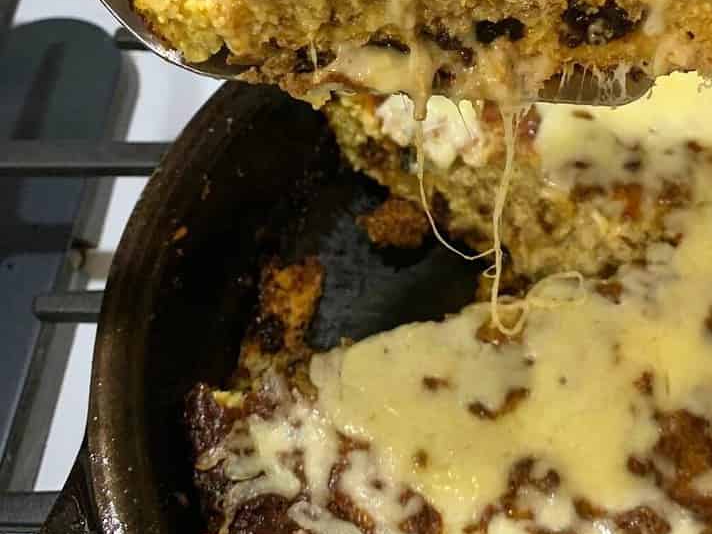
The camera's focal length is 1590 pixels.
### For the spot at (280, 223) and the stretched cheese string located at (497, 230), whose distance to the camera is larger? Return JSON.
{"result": "spot at (280, 223)"}

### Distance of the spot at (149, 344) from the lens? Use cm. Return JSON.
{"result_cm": 33}

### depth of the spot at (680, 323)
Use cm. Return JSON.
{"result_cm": 33}

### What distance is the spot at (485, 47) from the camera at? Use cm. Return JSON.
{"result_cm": 29}

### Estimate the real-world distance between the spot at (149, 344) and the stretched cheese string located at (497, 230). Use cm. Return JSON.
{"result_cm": 8}

